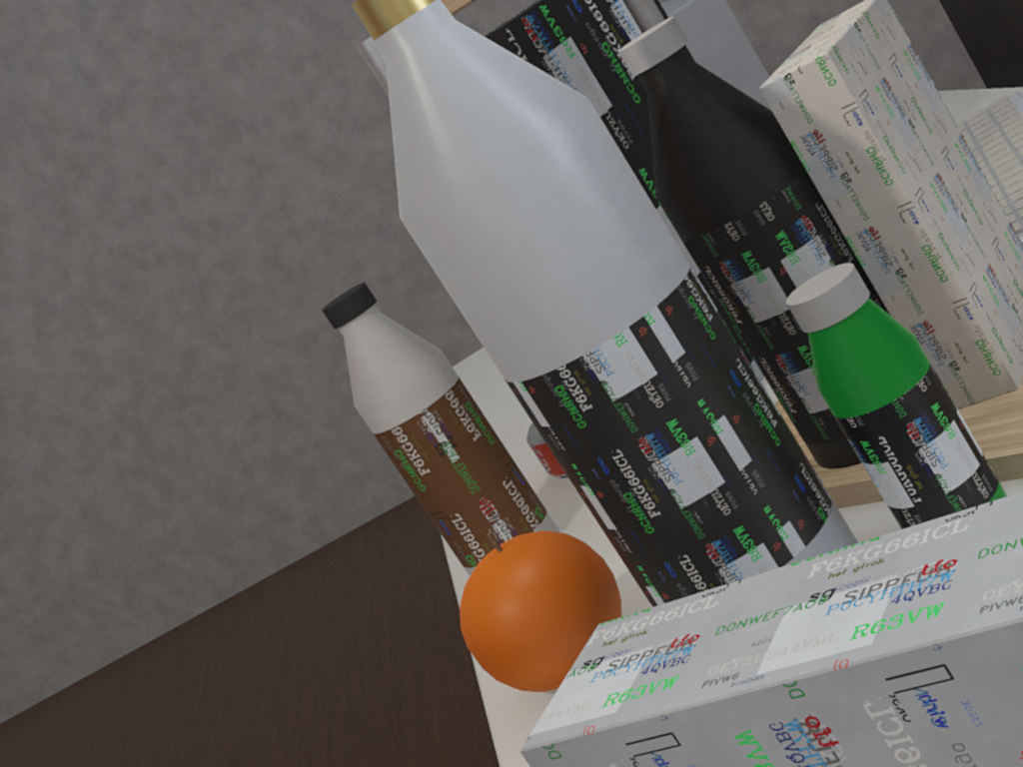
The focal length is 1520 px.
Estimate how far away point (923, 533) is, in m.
0.494
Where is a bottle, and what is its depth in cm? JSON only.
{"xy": [744, 220], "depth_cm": 68.8}
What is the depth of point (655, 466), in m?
0.588
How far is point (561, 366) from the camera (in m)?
0.581
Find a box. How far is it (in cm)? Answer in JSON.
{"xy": [907, 196], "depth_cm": 67.0}
